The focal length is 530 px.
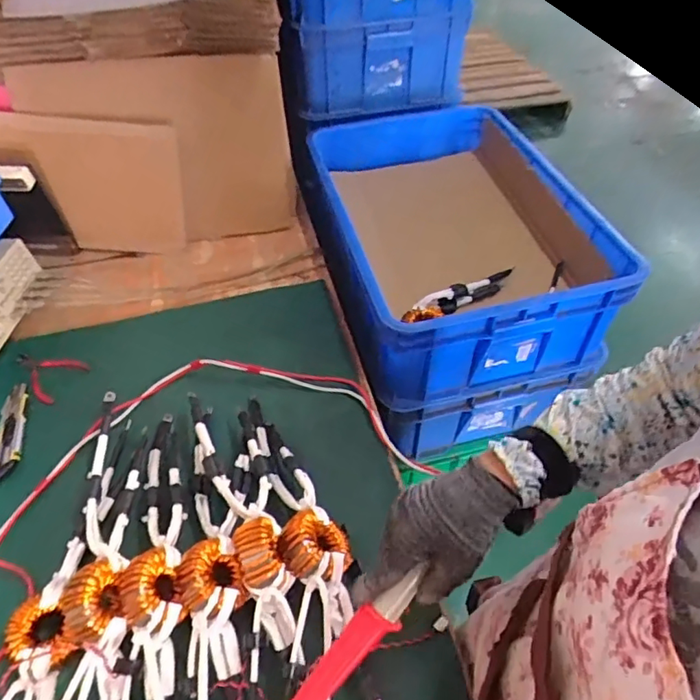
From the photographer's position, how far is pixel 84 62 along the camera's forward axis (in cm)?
87.8

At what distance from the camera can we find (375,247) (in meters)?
1.374

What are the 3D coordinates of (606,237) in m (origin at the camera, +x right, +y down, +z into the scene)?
(0.384, -0.169, 0.798)

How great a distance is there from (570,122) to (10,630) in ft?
7.932

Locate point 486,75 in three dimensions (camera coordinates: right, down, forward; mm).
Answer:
(616, -1237, 2399)

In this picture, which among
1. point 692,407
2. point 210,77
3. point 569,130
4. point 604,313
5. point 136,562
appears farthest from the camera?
point 569,130

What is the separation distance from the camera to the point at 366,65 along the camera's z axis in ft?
3.713

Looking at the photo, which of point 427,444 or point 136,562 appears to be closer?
point 136,562

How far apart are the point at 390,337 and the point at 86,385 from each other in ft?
1.537

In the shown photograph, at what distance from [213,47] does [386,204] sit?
489 mm

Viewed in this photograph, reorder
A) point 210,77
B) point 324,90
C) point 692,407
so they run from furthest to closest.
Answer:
point 324,90 → point 210,77 → point 692,407

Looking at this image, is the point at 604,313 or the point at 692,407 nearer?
the point at 692,407

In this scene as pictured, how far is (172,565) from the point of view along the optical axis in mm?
564

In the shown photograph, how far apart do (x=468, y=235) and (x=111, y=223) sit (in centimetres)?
83.8

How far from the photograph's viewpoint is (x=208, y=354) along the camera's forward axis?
0.848 meters

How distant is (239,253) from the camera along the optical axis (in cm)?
99.4

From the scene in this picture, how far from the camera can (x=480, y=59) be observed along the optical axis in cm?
248.0

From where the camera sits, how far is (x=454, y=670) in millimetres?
545

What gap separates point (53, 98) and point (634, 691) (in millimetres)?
1099

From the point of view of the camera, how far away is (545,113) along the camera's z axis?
2.253 m

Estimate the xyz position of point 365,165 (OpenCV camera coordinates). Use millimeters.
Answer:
(33, -390, 1125)

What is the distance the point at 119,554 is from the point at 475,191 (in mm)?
1052

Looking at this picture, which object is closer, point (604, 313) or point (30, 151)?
point (604, 313)
